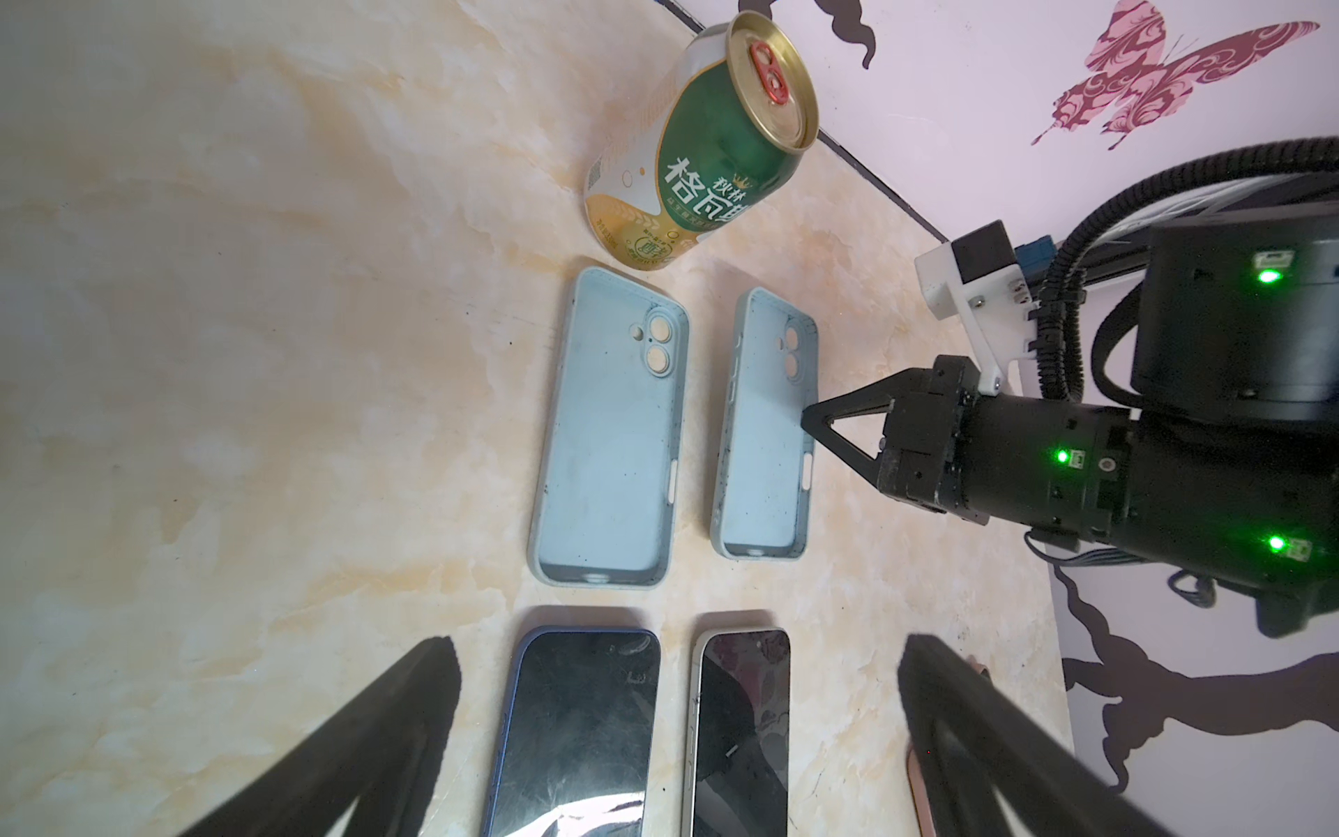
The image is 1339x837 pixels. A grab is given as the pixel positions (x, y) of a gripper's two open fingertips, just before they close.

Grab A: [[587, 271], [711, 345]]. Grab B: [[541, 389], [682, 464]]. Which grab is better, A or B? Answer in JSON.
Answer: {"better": "B", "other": "finger_hits_object"}

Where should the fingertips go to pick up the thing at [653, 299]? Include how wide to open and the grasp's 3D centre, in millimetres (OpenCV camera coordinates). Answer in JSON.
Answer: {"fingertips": [[536, 406], [685, 435]], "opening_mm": 90, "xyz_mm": [-31, 11, 247]}

